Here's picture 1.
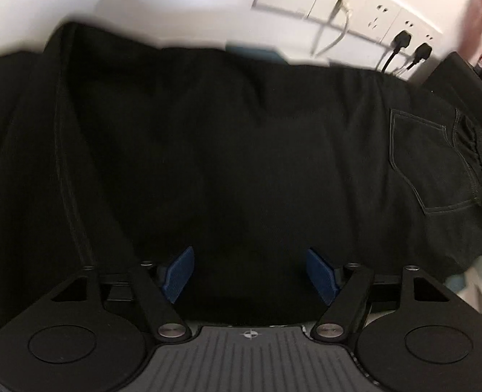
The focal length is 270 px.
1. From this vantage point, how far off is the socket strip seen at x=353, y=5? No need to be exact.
35 centimeters
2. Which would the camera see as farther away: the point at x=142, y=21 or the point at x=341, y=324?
The point at x=142, y=21
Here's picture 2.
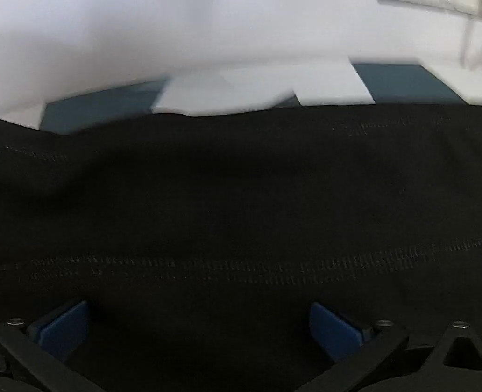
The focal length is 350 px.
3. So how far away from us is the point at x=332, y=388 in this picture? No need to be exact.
7 centimeters
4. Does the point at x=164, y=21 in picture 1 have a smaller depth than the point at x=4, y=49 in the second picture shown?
Nope
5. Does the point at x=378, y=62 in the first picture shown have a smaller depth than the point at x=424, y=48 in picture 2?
Nope
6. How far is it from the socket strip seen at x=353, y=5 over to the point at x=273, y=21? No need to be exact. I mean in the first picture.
15 centimeters
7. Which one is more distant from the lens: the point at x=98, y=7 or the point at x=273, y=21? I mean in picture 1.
The point at x=273, y=21
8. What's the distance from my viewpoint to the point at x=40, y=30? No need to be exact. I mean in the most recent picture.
21 centimeters
